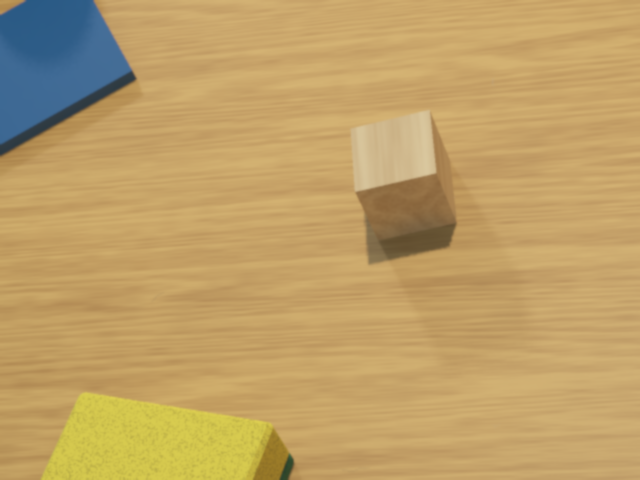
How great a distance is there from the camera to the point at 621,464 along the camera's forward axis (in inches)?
28.15

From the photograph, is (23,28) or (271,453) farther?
(23,28)

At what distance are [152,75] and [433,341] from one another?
23.2 cm

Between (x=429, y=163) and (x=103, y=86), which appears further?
(x=103, y=86)

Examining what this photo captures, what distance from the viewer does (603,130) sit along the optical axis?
814 millimetres

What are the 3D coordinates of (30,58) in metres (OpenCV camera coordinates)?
(-0.147, -0.092, 0.947)

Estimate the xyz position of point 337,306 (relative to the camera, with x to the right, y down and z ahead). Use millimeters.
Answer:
(8, 29, 802)

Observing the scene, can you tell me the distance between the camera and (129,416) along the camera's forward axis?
762 mm

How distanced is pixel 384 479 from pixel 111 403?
11.8 cm

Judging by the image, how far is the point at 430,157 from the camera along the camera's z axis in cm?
78.8

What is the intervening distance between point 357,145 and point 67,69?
198 millimetres

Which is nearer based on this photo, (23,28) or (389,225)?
(389,225)

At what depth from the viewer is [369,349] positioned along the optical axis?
783mm

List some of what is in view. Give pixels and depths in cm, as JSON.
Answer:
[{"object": "block", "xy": [403, 175], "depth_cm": 78.6}]

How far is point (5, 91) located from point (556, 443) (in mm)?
361

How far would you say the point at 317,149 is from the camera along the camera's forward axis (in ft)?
2.82

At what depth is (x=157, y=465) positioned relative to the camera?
2.438 feet

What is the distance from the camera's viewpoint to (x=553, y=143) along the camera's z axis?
2.685 ft
